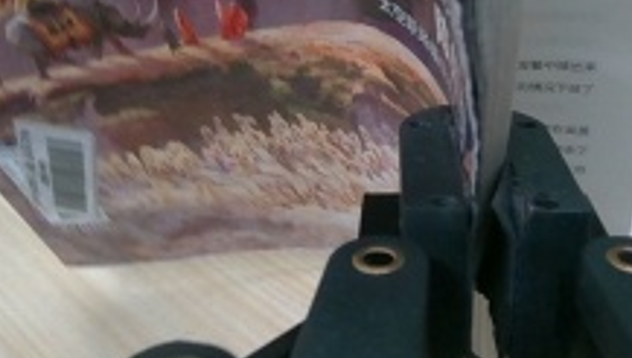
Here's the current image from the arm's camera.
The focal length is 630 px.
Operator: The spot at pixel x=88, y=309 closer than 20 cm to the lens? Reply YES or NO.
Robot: NO
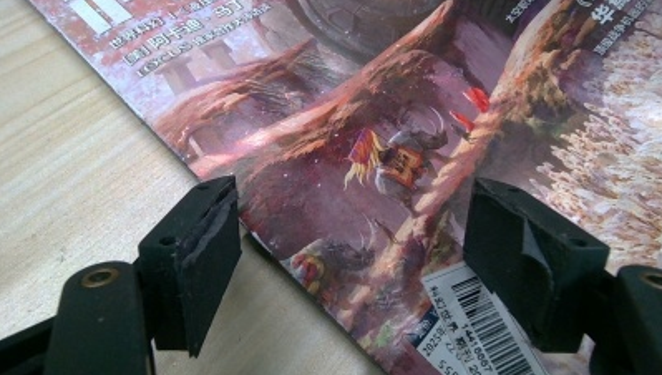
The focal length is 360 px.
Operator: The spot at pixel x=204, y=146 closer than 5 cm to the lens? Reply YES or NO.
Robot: NO
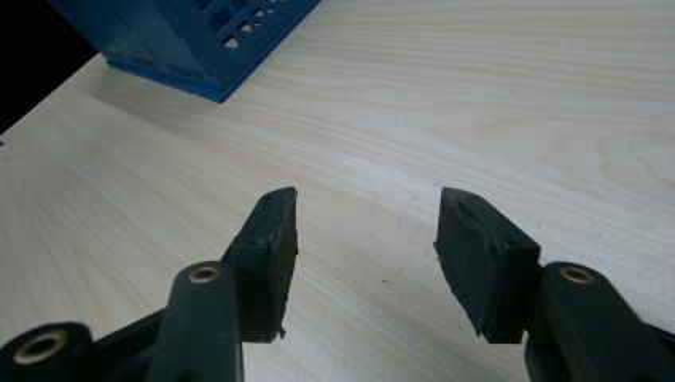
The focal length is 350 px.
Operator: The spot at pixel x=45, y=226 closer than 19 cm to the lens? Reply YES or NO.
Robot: NO
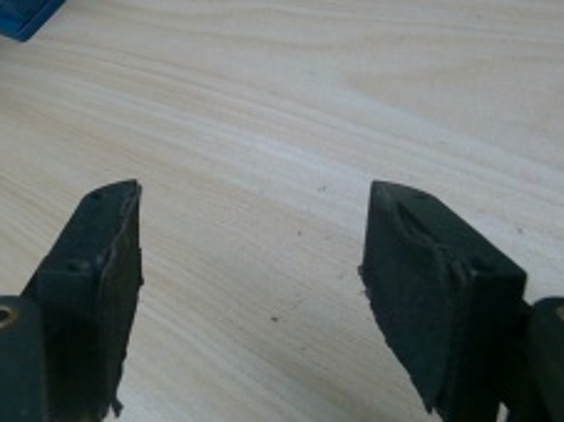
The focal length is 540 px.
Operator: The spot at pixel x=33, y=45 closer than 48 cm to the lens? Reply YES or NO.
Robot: YES
